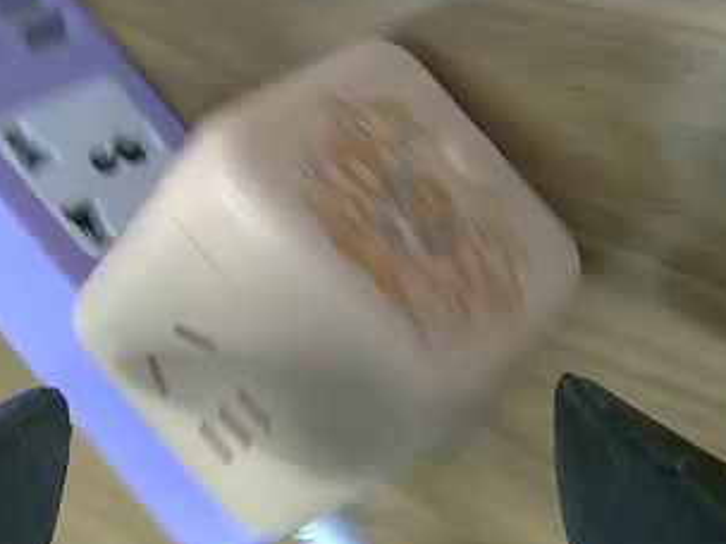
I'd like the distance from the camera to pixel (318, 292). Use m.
0.128 m
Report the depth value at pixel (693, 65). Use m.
0.145 m
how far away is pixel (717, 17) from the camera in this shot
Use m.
0.140 m
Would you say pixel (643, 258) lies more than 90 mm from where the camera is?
Yes
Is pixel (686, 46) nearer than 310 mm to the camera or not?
Yes
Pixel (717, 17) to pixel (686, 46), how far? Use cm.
0.6 cm
